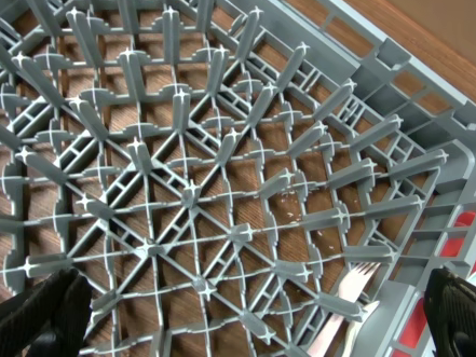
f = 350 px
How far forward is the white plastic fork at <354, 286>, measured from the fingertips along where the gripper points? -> About 17.3cm along the axis.
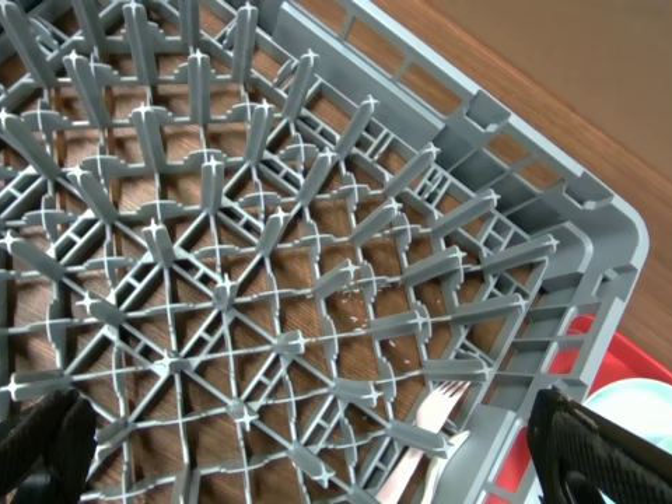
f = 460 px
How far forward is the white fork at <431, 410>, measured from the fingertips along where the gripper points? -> About 17.5cm along the axis.
